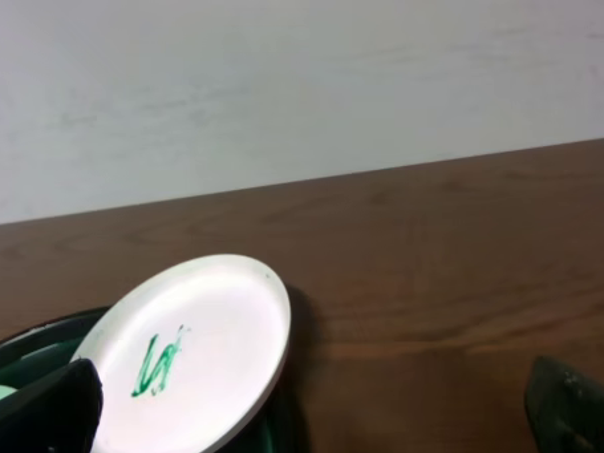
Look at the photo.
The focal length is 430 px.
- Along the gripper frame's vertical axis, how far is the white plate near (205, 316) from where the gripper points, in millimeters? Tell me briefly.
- It's 143 mm down in the gripper's frame.
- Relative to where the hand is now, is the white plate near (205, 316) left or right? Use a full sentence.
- From the hand's current position, the white plate near (205, 316) is to the left.
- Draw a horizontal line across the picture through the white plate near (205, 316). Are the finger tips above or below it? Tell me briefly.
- In the picture, the finger tips are below the white plate near (205, 316).
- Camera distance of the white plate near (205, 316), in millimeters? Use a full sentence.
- The white plate near (205, 316) lies at roughly 368 mm from the camera.
